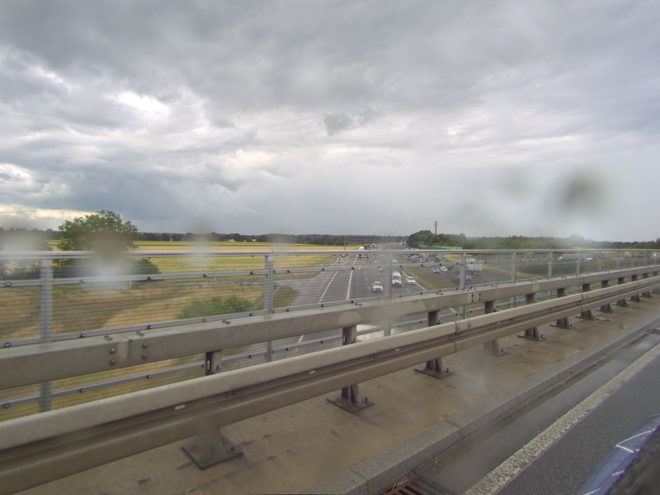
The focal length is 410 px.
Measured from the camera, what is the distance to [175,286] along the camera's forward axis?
7195cm

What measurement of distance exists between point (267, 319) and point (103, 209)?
165 ft

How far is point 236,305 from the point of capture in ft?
148

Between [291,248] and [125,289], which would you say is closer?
[291,248]

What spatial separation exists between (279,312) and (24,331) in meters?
25.8

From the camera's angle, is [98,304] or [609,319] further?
[98,304]

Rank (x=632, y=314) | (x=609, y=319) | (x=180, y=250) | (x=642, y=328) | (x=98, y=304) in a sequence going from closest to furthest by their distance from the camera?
(x=180, y=250), (x=642, y=328), (x=609, y=319), (x=632, y=314), (x=98, y=304)

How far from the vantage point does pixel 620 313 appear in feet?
28.3

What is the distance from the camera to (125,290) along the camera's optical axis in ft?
209

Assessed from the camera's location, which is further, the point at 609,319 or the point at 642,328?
the point at 609,319

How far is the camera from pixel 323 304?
181 feet

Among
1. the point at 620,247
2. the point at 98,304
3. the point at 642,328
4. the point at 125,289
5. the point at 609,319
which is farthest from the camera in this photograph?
the point at 125,289

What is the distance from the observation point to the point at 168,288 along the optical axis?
70575 millimetres

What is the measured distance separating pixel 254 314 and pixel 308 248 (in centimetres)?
4471

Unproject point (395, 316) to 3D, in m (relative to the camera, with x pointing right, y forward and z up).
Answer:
(7.36, 47.22, -7.53)

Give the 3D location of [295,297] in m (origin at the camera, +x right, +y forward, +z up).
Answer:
(-5.21, 61.27, -7.20)

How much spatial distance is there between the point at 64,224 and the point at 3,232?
10.9 metres

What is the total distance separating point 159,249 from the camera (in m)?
3.34

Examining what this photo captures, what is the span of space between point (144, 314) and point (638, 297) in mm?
48882

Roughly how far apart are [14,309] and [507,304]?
5749 cm

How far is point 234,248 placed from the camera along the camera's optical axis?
3.81 metres

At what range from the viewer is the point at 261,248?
4048 millimetres

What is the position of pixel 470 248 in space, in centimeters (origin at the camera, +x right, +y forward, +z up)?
(230, 696, -1)
